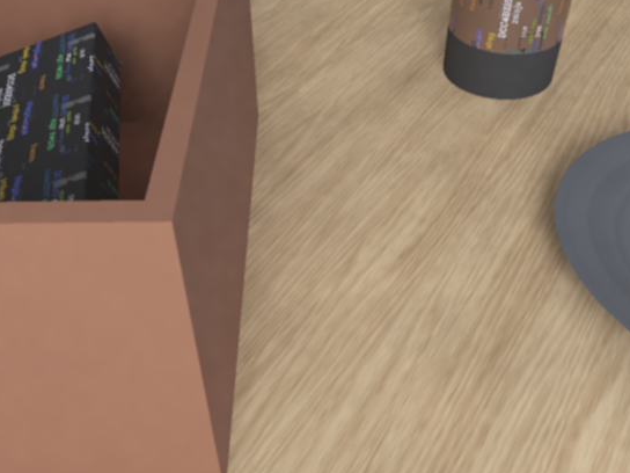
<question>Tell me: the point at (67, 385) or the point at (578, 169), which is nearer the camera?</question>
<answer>point at (67, 385)</answer>
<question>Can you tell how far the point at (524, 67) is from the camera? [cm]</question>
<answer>53.3</answer>
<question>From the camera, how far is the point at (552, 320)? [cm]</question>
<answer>39.7</answer>
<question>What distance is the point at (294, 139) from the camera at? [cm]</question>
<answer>51.8</answer>
